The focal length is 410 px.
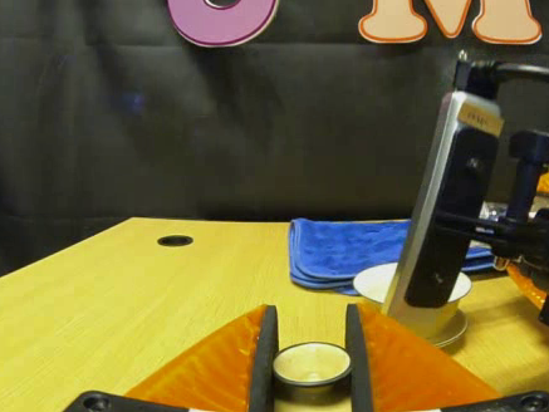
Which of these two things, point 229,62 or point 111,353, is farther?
point 229,62

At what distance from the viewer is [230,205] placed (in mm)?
702

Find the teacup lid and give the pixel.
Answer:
(312, 366)

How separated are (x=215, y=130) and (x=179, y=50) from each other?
0.17 m

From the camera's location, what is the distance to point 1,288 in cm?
36.1

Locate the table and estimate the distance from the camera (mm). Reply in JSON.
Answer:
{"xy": [39, 327], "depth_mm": 295}

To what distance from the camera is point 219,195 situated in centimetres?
69.9

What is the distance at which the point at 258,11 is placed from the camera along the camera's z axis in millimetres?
597

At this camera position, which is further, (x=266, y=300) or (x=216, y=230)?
(x=216, y=230)

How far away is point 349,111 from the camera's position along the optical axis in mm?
634

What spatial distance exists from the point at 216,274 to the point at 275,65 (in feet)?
1.30

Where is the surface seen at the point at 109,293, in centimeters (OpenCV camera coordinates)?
(-17.1, 10.9, 38.9)

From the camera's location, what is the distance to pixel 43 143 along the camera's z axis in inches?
24.90

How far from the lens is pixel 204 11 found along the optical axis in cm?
60.6

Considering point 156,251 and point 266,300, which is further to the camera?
point 156,251

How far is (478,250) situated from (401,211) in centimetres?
30.4

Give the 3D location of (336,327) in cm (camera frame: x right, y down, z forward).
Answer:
(4.8, 11.6, 32.0)

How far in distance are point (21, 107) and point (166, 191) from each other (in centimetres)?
31.9

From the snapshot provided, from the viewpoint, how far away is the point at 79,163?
685 millimetres
